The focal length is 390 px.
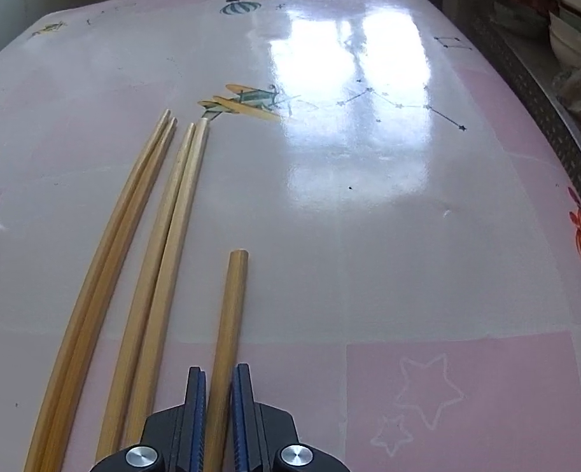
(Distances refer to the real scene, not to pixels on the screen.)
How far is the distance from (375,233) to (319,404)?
0.074 metres

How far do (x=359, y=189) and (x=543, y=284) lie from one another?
3.67 inches

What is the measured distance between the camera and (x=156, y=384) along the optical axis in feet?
0.402

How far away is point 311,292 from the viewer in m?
0.145

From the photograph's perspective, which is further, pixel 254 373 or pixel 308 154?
pixel 308 154

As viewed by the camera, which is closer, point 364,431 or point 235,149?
point 364,431

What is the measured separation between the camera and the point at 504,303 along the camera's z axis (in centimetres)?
13.8

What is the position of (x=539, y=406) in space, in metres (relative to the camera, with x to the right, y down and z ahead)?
(0.094, 0.056, 0.111)

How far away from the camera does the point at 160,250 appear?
15.7cm

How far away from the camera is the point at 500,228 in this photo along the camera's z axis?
16.0cm

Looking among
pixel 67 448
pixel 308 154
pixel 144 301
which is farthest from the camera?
pixel 308 154

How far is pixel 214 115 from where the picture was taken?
8.72 inches

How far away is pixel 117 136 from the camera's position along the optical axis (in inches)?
8.60

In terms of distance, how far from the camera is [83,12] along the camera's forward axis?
1.477 ft

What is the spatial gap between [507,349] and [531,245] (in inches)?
2.18

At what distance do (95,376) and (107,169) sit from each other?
12.0 centimetres

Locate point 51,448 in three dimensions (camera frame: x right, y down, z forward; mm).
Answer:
(-82, 73, 103)

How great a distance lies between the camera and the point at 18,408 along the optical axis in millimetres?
115

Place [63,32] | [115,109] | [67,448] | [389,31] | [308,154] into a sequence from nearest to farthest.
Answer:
1. [67,448]
2. [308,154]
3. [115,109]
4. [389,31]
5. [63,32]

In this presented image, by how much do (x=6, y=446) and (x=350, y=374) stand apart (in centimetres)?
13.5

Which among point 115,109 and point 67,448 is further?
point 115,109

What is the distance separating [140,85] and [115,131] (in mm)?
59

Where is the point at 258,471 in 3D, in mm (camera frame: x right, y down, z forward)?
(-5, 49, 72)
